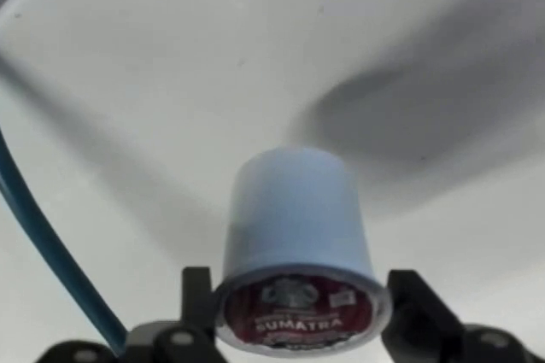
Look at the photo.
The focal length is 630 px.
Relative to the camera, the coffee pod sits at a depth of 6 in.
